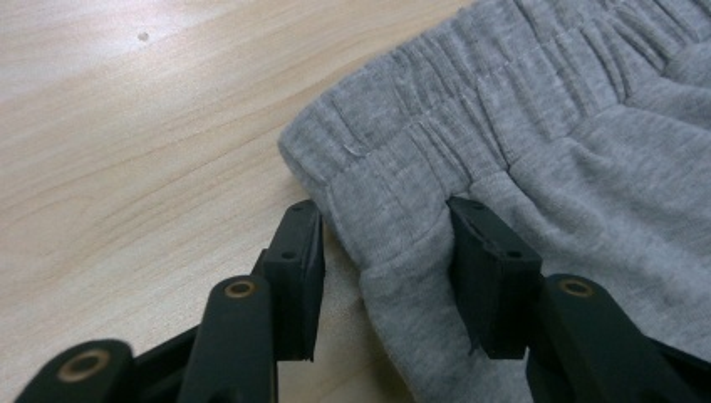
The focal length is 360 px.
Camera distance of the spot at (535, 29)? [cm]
13.1 cm
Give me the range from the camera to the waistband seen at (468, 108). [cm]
11.3 cm
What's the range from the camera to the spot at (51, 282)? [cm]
10.8 cm
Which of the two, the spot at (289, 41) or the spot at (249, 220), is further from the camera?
the spot at (289, 41)
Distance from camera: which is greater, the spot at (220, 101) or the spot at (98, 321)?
the spot at (220, 101)
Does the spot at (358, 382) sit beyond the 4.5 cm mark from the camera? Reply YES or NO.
YES
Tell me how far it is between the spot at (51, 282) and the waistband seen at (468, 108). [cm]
13.8 cm
